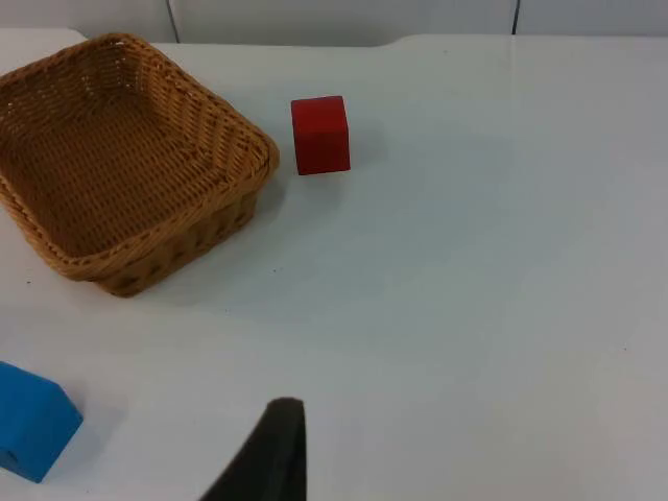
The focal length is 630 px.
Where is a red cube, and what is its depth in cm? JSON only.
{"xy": [318, 135], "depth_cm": 55.0}
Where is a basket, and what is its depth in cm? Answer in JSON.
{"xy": [214, 105], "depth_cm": 55.2}
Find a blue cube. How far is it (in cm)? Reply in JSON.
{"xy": [32, 420], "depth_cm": 38.7}
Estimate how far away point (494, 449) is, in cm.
40.3
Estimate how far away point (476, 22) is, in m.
0.71
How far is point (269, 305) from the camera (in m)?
0.49
